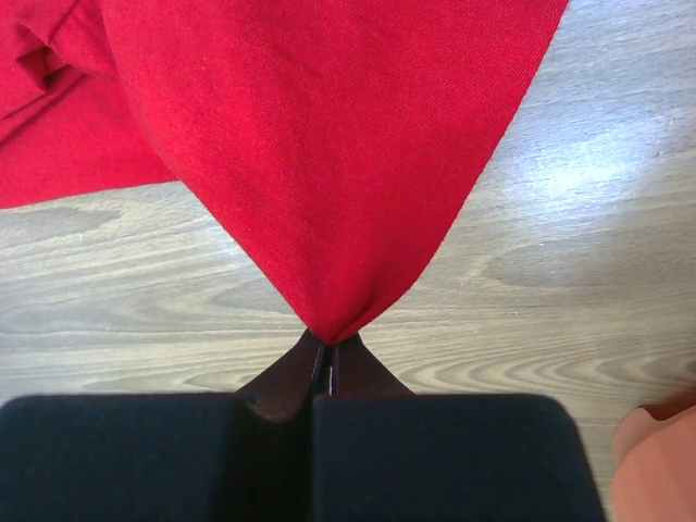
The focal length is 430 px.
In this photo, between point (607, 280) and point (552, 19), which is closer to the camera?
point (552, 19)

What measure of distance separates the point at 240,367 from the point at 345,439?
0.883ft

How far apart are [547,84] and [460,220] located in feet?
0.218

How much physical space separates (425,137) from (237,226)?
7.9 centimetres

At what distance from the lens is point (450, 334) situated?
0.775 feet

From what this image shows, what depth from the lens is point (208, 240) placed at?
0.238m

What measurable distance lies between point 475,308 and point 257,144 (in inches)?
5.39

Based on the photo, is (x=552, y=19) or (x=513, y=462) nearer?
(x=513, y=462)

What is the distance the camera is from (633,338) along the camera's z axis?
0.214 meters

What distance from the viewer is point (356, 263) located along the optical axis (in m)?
0.141

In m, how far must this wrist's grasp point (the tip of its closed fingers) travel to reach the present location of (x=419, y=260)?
0.036

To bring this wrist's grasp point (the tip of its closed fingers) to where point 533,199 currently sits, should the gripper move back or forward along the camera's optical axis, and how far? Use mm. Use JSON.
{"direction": "forward", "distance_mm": 41}

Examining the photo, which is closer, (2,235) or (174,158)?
(174,158)

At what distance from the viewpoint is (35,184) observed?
23.6 cm

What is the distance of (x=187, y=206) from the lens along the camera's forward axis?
9.00 inches

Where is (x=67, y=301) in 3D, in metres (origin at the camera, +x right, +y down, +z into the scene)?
(-0.192, 0.026, 0.287)

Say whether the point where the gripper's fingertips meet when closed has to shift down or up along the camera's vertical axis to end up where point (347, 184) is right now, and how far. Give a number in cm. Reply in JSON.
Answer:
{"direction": "up", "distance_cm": 4.9}

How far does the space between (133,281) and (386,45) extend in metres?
0.206

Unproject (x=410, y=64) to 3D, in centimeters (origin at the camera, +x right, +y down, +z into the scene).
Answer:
(2.2, -7.3, 15.6)

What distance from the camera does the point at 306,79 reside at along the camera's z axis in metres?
0.161

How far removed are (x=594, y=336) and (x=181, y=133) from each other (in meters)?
0.218

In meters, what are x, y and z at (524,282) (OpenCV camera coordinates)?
(0.086, 0.009, 0.211)

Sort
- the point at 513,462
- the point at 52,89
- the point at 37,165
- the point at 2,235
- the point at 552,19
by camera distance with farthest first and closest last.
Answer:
the point at 2,235 > the point at 37,165 > the point at 52,89 > the point at 552,19 > the point at 513,462

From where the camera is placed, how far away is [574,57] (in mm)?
160

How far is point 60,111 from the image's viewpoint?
0.676 ft

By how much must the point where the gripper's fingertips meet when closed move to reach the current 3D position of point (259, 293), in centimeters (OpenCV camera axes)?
(-4.7, -0.2, 10.0)

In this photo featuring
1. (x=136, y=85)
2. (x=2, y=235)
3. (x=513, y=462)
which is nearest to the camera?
(x=513, y=462)
